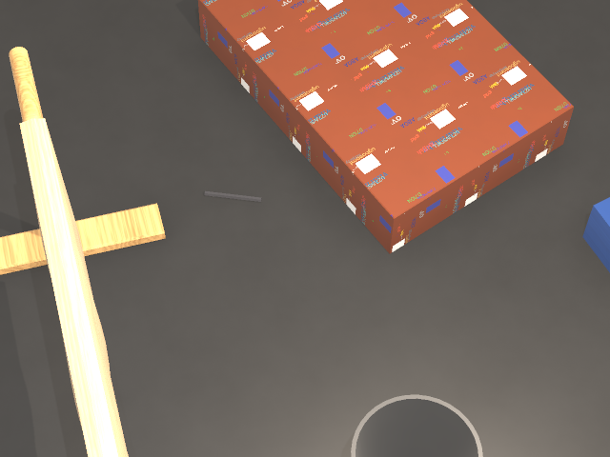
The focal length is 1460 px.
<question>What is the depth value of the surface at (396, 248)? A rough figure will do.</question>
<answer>The depth is 119 centimetres.</answer>
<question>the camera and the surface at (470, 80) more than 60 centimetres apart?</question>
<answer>yes</answer>
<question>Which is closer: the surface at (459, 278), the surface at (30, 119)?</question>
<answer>That's the surface at (30, 119).</answer>
